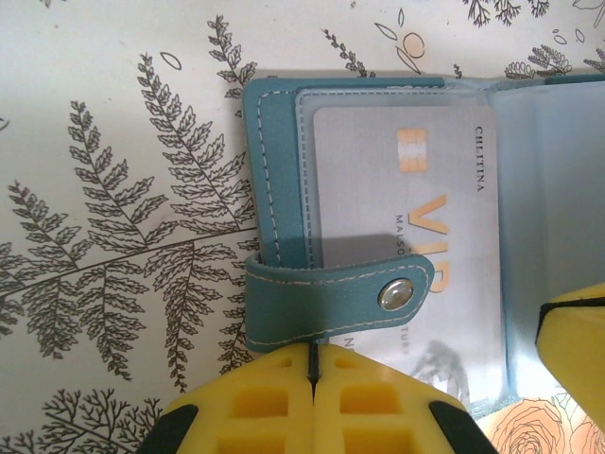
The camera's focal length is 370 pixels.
Compute the depth of the spot at (574,59) in camera coordinates. Estimated at 13.0 cm.
Compute the depth of the spot at (104,330) in camera coordinates. Estimated at 8.1 cm.
Compute the depth of the snap strap seen at (340,293) in camera coordinates. Estimated at 8.6 cm.
Compute the depth of the card holder seen at (284,170) in camera coordinates. Estimated at 8.7 cm.
